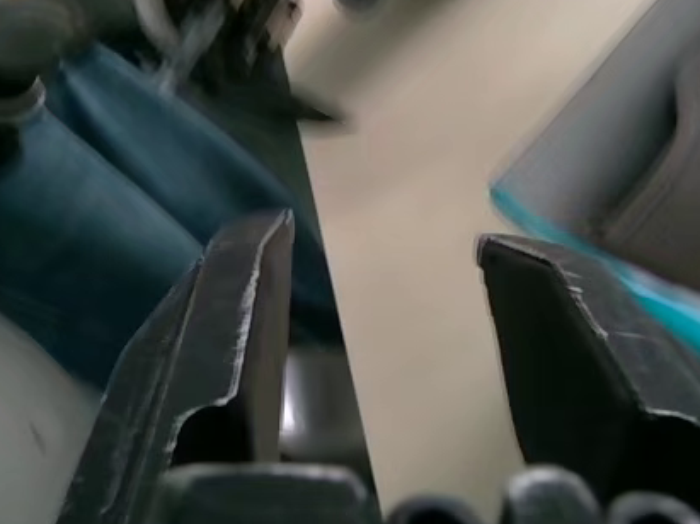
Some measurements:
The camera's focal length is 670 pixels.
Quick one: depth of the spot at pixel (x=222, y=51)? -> 0.288m.
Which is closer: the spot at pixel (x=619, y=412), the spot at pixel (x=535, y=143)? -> The spot at pixel (x=619, y=412).
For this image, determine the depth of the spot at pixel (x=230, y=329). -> 0.068m.
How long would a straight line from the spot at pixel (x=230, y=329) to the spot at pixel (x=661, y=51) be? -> 0.215m.
